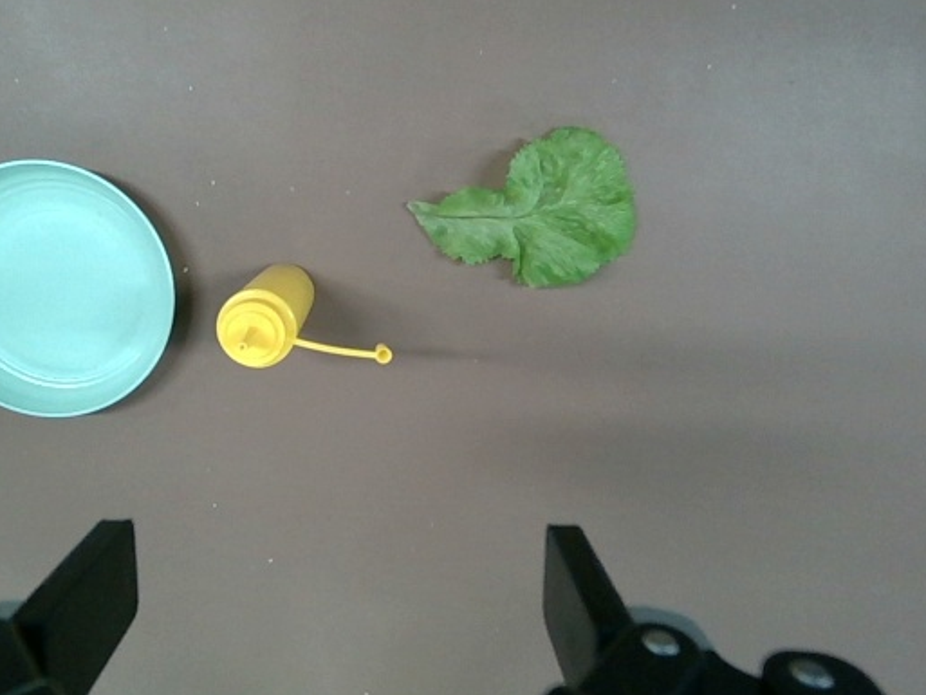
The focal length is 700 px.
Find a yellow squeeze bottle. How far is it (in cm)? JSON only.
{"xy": [262, 318], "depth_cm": 40.1}
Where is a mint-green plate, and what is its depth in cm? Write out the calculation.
Position in the image: (46, 293)
Edge pixels: (44, 161), (44, 416)
Span in the image = 416 - 161 = 255 px
Actual span ≈ 19.8 cm
Distance from the camera = focal length × actual span / span in the image = 700 × 19.8 / 255 = 54.4 cm
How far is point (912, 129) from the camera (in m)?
0.526
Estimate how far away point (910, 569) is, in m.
0.586
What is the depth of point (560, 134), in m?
0.523
